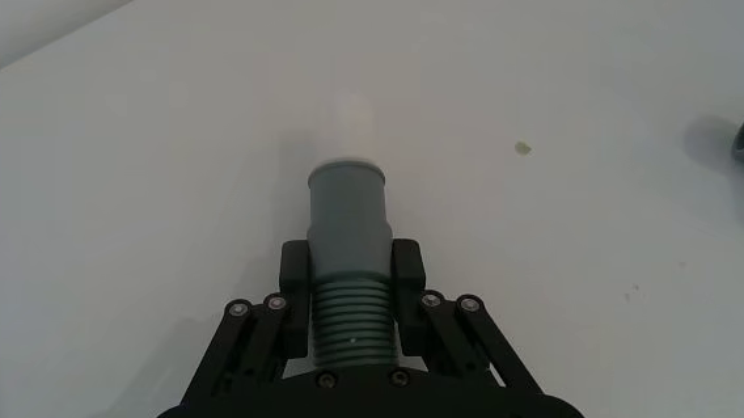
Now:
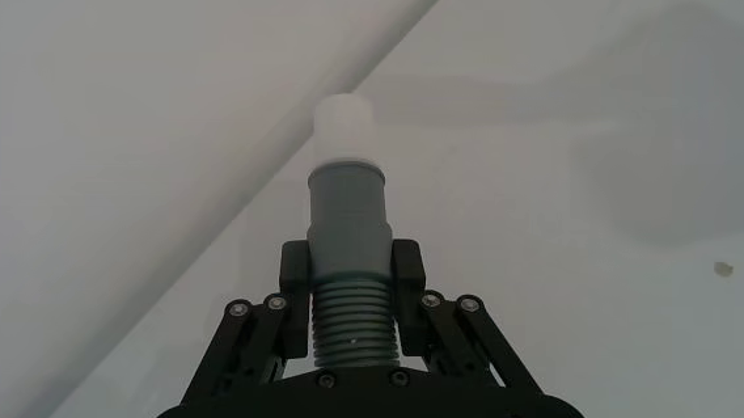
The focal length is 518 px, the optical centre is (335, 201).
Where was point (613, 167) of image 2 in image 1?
[458, 57]
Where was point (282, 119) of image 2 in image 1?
out of view
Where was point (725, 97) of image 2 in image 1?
[571, 33]
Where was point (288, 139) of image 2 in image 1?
out of view
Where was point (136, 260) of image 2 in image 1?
out of view
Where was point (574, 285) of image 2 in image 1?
[391, 136]
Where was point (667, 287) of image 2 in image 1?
[475, 157]
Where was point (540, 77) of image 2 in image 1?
out of view
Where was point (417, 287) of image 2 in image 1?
on the gripper
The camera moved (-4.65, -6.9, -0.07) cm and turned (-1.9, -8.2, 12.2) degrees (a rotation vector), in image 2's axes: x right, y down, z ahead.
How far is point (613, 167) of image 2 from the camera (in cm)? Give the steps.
Match in image 1: (458, 57)
Lens distortion: small
With the camera's turn undone = (458, 57) rotated by (1.9, 8.2, -12.2) degrees = (503, 0)
Parallax in y = 0 - 167 = -167 px
Pixels from centre = 0 - 201 = -201 px
Depth = (focal length · move down - pixels from centre · move ahead) / parallax = (518 · (-6.9) - (-201) · (-0.07)) / (-167) = (-3574.2 - 14.07) / (-167) = -3588.27 / (-167) = 21.5 cm
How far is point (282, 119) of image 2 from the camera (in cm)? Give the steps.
Match in image 1: out of view, so can't triangulate
Estimated depth ≈ 24.5 cm
